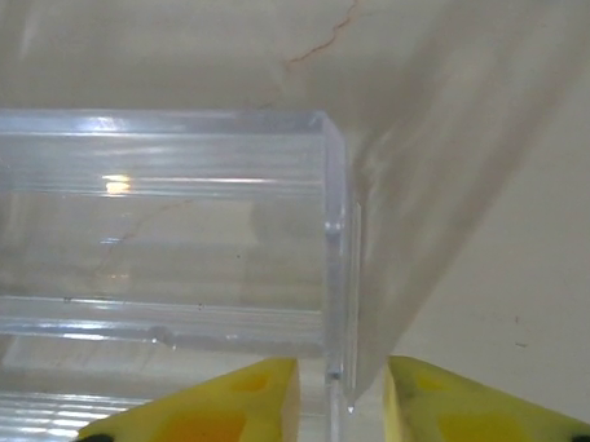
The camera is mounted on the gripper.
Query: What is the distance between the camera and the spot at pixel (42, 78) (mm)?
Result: 124 mm
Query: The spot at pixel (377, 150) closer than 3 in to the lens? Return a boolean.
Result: False
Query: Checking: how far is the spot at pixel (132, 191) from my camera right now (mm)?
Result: 129 mm
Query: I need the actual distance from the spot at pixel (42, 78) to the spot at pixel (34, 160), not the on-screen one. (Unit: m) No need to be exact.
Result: 0.02 m
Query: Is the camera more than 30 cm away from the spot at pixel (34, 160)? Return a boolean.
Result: False
